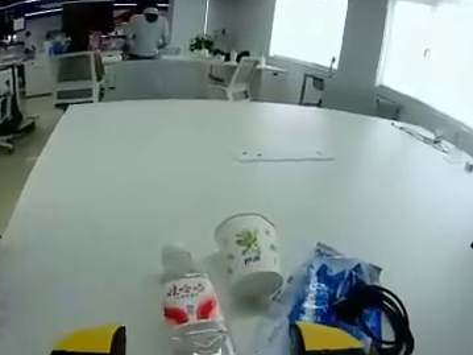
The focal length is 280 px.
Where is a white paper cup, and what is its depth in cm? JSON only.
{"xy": [245, 235], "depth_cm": 29.5}
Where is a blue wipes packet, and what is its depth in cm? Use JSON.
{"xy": [319, 284], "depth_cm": 28.8}
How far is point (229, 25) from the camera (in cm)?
519.3
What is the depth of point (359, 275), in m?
0.280
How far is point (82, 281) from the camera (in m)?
0.286
